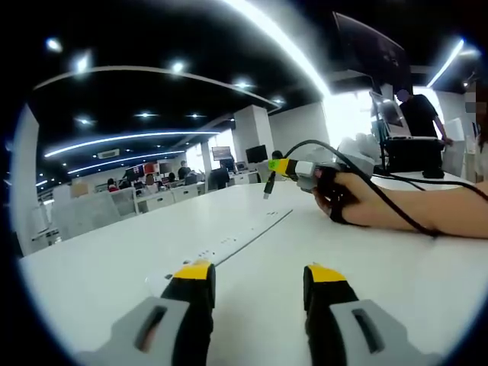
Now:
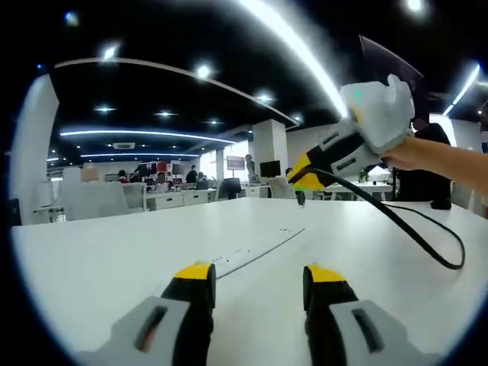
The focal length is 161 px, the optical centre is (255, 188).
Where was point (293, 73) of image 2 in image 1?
[270, 57]
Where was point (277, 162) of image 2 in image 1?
[263, 146]
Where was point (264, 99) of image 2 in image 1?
[243, 86]
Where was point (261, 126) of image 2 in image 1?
[243, 113]
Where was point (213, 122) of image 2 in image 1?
[194, 115]
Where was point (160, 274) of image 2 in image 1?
[154, 275]
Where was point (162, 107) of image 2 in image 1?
[142, 109]
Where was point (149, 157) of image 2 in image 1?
[135, 161]
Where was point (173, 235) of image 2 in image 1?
[164, 235]
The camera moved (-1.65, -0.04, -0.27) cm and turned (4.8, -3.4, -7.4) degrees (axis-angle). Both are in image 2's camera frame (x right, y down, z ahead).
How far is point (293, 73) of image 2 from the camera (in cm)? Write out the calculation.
Match in image 1: (270, 57)
Lens distortion: too large to triangulate
Depth ≈ 247.8 cm
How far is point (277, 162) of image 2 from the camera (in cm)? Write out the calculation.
Match in image 1: (263, 146)
Lens distortion: small
With the camera's turn undone = (263, 146) rotated by (-4.8, 3.4, 7.4) degrees = (277, 162)
Disparity in x = 277 − 277 = 0 px, too small to triangulate
Depth ≈ 378.7 cm
